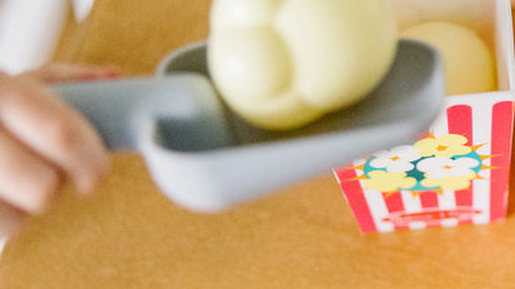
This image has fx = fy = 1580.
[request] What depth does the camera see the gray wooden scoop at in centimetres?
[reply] The distance from the camera to the gray wooden scoop is 42.4cm.
